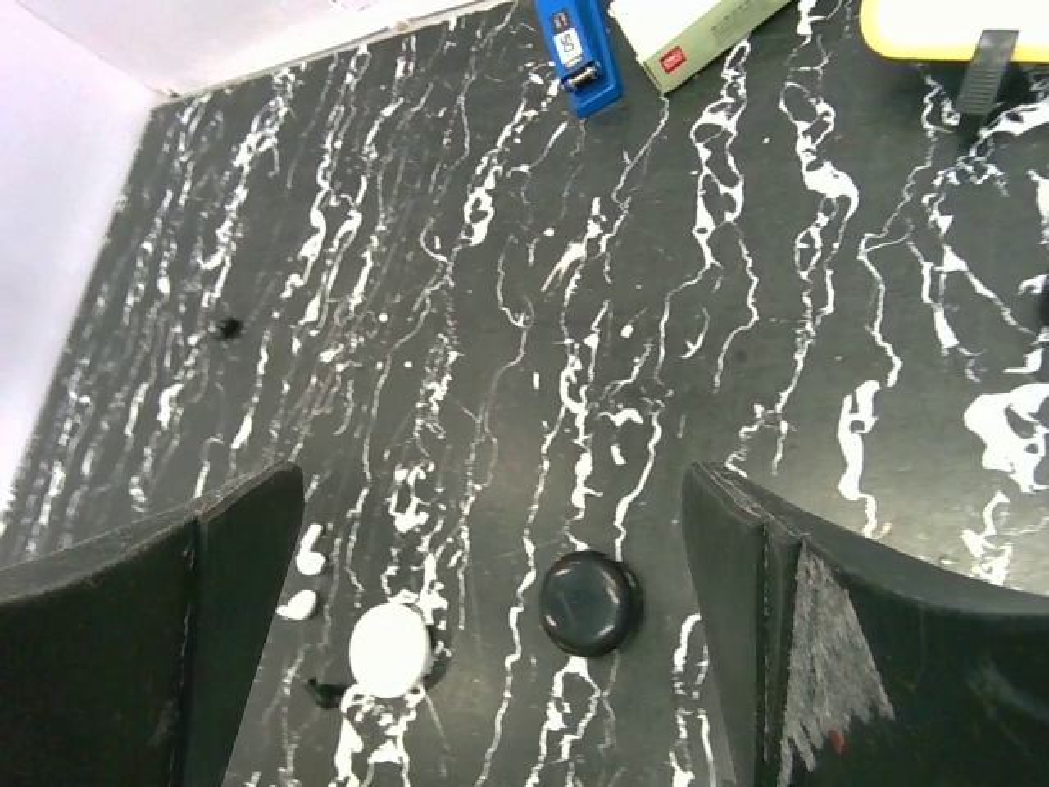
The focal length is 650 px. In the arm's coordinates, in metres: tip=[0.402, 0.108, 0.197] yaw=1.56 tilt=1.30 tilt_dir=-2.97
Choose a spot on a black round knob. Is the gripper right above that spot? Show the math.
Black round knob: at (592, 594)
Going straight down, the gripper lands at: (715, 557)
Offset right in the picture ≈ -0.054 m
Offset up in the picture ≈ -0.015 m
Picture right, in the arm's axes = (cos(yaw), sin(yaw)) = (cos(1.56), sin(1.56)) = (0.011, 1.000)
Picture up, in the arm's axes = (-sin(yaw), cos(yaw)) = (-1.000, 0.011)
Move = offset right × picture right + offset up × picture up = -0.054 × (0.011, 1.000) + (-0.015) × (-1.000, 0.011) = (0.014, -0.054) m
Target = tip + move = (0.402, 0.108) + (0.014, -0.054) = (0.416, 0.054) m
Distance to move = √(0.014² + (-0.054)²) = 0.056 m
Lined up (within 0.02 m)? 0.056 ≥ 0.02, so no
